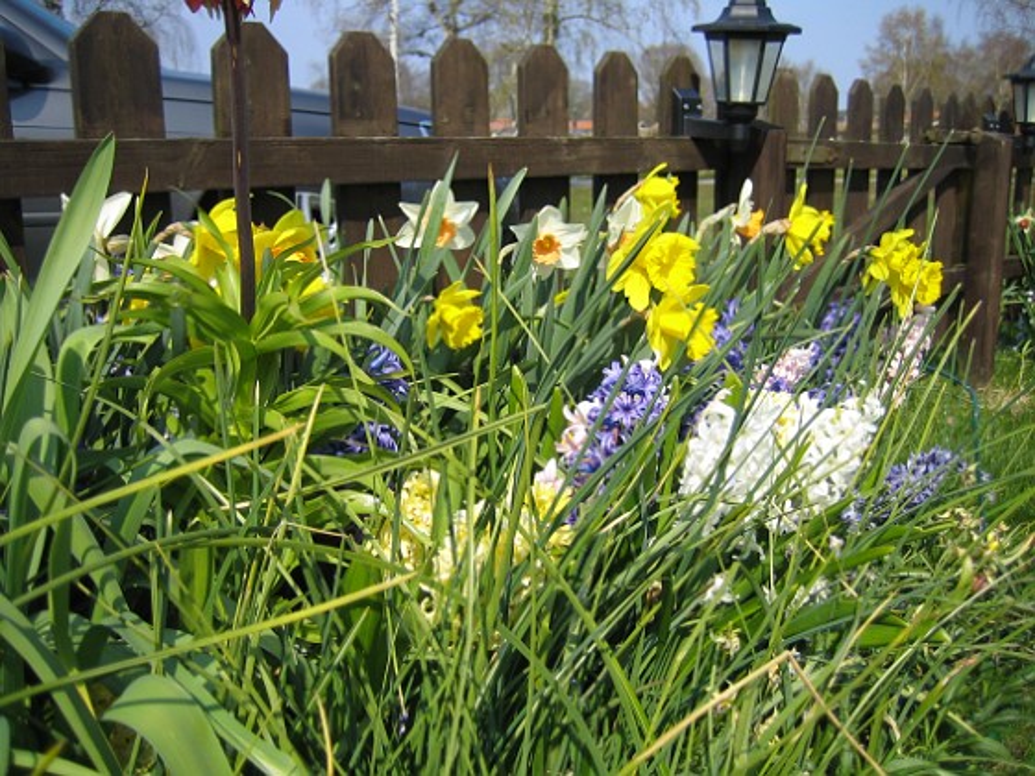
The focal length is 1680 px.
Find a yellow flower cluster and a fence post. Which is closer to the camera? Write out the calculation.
Yellow flower cluster: at (660, 270), depth: about 182.7 cm
Fence post: at (365, 119), depth: about 256.0 cm
Compare the depths: 182.7 < 256.0
Closer to the camera: yellow flower cluster
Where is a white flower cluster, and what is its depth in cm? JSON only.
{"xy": [779, 453], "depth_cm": 169.0}
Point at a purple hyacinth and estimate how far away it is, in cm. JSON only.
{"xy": [908, 486], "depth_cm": 174.0}
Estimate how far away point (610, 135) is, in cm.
302.8
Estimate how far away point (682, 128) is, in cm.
319.9
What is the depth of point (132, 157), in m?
2.244
